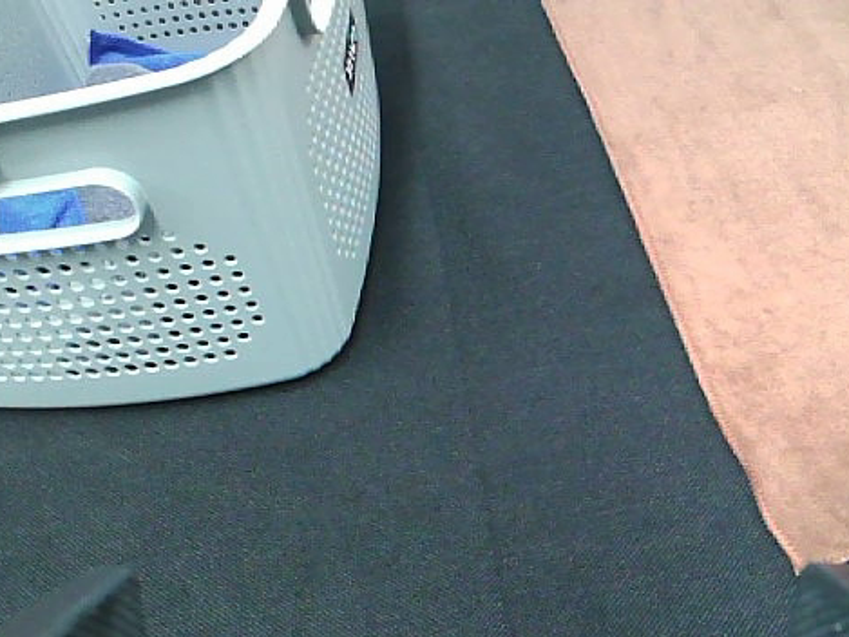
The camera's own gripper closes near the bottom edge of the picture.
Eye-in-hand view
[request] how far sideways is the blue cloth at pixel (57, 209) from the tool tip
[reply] Left by 19.7 centimetres
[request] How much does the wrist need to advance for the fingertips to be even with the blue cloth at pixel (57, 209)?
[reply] 35.0 centimetres
